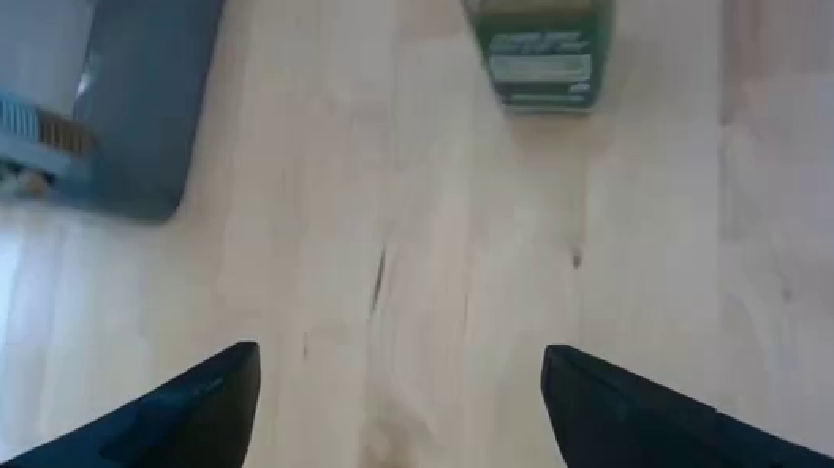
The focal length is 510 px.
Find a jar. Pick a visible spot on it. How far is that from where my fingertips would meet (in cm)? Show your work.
Where the fingertips would meet: at (389, 370), depth ≈ 11.0 cm
Jar: at (535, 54), depth ≈ 18.1 cm
Ahead = object depth - fingertip depth = 18.1 - 11.0 = 7.1 cm
Right of the fingertips ≈ 5.9 cm
Down from the fingertips ≈ -10.0 cm
Total distance = sqrt(ahead^2 + right^2 + down^2) = sqrt(7.1^2 + 5.9^2 + (-10.0)^2) = 13.6 cm
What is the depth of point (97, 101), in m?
0.354
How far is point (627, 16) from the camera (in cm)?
21.8
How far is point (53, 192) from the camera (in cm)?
30.4
